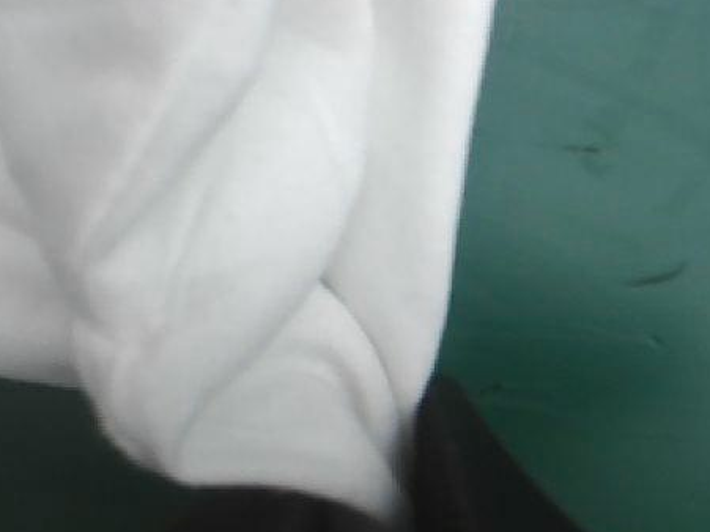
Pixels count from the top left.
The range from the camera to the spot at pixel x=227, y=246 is 4 inches.
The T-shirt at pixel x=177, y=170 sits 4 inches from the camera.
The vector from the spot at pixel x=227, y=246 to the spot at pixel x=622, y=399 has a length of 3 inches.
